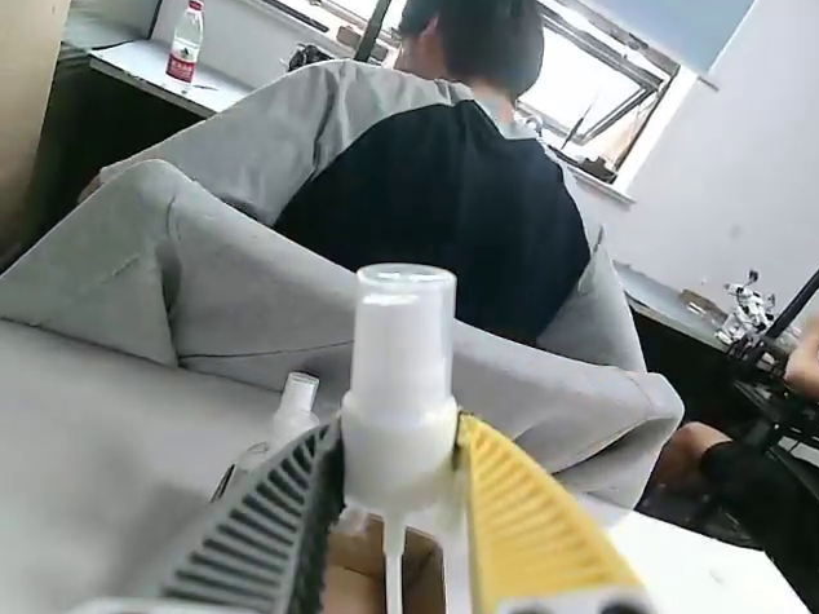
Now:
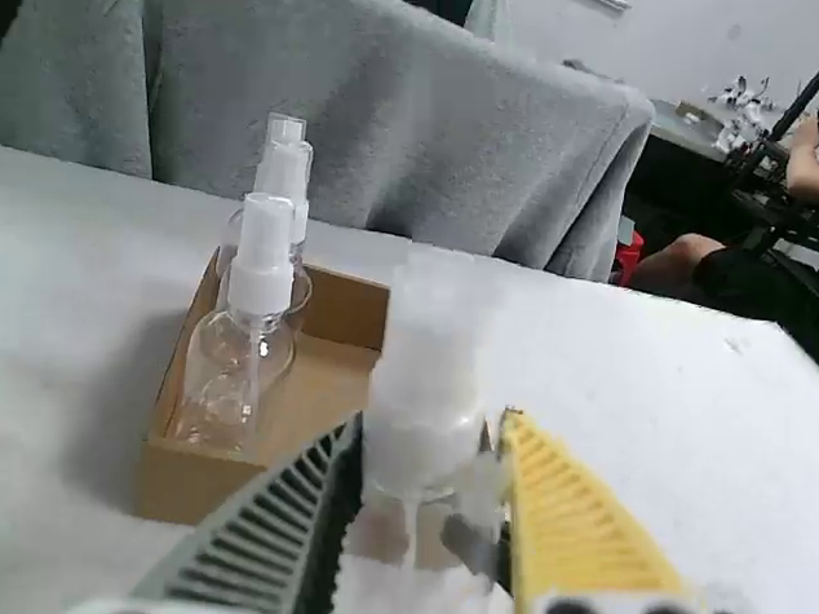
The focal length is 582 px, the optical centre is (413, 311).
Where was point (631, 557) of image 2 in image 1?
on the gripper
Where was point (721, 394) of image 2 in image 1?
out of view
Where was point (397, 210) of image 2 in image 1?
hidden
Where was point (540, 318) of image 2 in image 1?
hidden
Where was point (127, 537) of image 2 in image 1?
out of view
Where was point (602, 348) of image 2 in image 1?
hidden
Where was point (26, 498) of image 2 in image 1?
out of view
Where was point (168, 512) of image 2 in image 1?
out of view
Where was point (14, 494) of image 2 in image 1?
out of view
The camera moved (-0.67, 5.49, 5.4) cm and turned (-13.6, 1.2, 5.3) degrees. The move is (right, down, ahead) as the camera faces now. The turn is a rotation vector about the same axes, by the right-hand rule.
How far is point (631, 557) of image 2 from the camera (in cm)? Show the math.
Match in image 1: it moves with the camera, so can't triangulate
Depth by eye ≈ 8.2 cm
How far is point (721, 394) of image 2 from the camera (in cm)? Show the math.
Match in image 1: out of view, so can't triangulate
Depth by eye ≈ 49.8 cm
